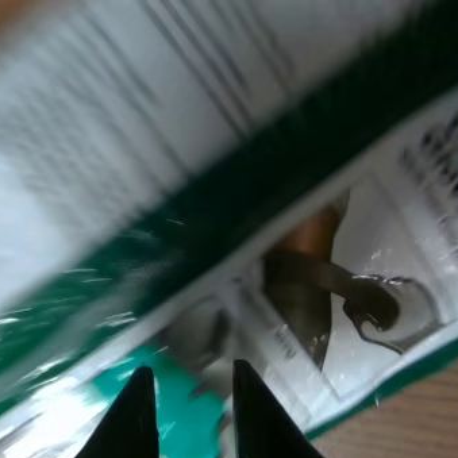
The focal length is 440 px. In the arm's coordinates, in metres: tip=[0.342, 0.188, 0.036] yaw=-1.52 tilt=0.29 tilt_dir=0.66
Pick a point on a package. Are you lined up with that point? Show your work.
Package: at (291, 184)
Going straight down, the gripper lands at: (208, 326)
Offset right in the picture ≈ 0.023 m
Offset up in the picture ≈ 0.045 m
Picture right, in the arm's axes = (cos(yaw), sin(yaw)) = (cos(-1.52), sin(-1.52)) = (0.051, -0.999)
Picture up, in the arm's axes = (-sin(yaw), cos(yaw)) = (0.999, 0.051)
Move = offset right · picture right + offset up · picture up = 0.023 · (0.051, -0.999) + 0.045 · (0.999, 0.051) = (0.046, -0.021) m
Goal = tip + move = (0.342, 0.188) + (0.046, -0.021) = (0.388, 0.167) m
Distance to move = √(0.046² + (-0.021)²) = 0.051 m
Lined up (within 0.02 m)? 0.051 ≥ 0.02, so no
